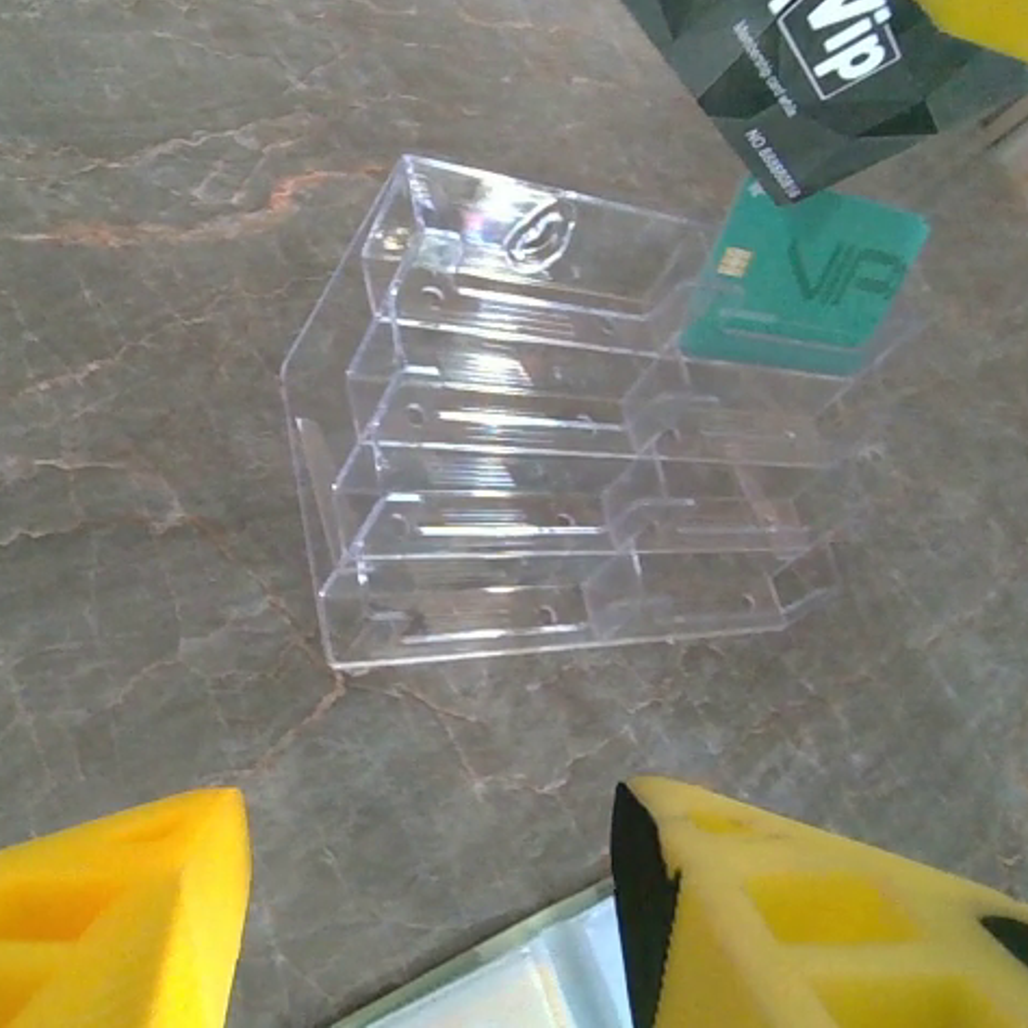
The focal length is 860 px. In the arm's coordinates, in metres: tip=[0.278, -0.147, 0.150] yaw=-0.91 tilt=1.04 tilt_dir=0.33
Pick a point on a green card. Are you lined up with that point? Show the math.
Green card: at (810, 274)
Where the gripper would land if lowered vertically: (158, 907)
Offset right in the picture ≈ 0.159 m
Offset up in the picture ≈ 0.182 m
Picture right, in the arm's axes = (cos(yaw), sin(yaw)) = (cos(-0.91), sin(-0.91)) = (0.614, -0.790)
Picture up, in the arm's axes = (-sin(yaw), cos(yaw)) = (0.790, 0.614)
Move = offset right × picture right + offset up × picture up = 0.159 × (0.614, -0.790) + 0.182 × (0.790, 0.614) = (0.241, -0.014) m
Goal = tip + move = (0.278, -0.147) + (0.241, -0.014) = (0.519, -0.161) m
Length of the move = √(0.241² + (-0.014)²) = 0.241 m
Lined up (within 0.02 m)? 0.241 ≥ 0.02, so no
